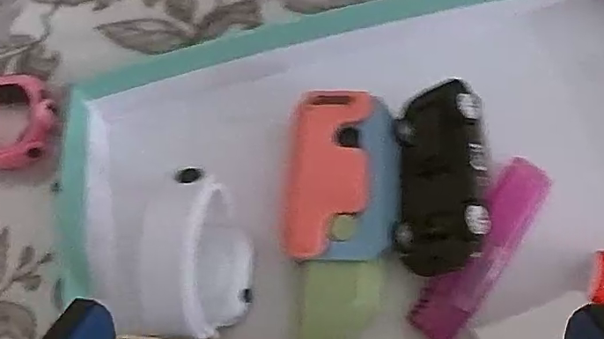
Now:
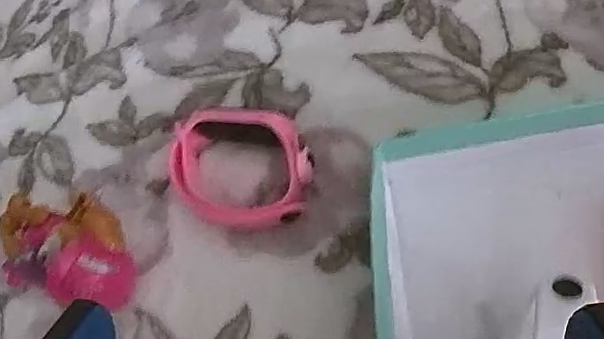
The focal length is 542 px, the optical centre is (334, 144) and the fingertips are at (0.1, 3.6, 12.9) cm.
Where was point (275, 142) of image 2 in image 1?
[26, 97]
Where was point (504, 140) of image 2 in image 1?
[181, 74]
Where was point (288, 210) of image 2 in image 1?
[29, 146]
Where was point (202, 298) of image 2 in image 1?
out of view
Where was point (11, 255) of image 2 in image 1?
out of view
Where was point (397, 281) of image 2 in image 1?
[94, 195]
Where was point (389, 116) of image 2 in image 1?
[113, 70]
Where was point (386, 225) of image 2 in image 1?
[85, 151]
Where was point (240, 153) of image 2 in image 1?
[11, 111]
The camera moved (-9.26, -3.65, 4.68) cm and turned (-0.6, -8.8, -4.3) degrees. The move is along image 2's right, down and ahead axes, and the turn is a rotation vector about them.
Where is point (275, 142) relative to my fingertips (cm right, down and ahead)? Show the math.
Match in image 1: (26, 97)
Lens distortion: too large to triangulate
Depth by eye ≈ 23.0 cm
Right of the camera = (x - centre x) · depth / focal length = (275 - 334) · 23.0 / 542 = -2.5 cm
Down from the camera = (y - centre y) · depth / focal length = (142 - 144) · 23.0 / 542 = -0.1 cm
Offset = (right, down, depth) - fingertips = (-2.5, -0.1, 23.0) - (0.1, 3.6, 12.9) = (-2.6, -3.7, 10.1) cm
Between the fingers? no
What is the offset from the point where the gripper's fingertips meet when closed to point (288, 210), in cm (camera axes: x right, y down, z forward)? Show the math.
Match in image 1: (29, 146)
Lens distortion: too large to triangulate
Depth by eye ≈ 20.6 cm
Right of the camera = (x - centre x) · depth / focal length = (288 - 334) · 20.6 / 542 = -1.7 cm
Down from the camera = (y - centre y) · depth / focal length = (210 - 144) · 20.6 / 542 = 2.5 cm
Offset = (right, down, depth) - fingertips = (-1.7, 2.5, 20.6) - (0.1, 3.6, 12.9) = (-1.8, -1.1, 7.7) cm
Between the fingers? no
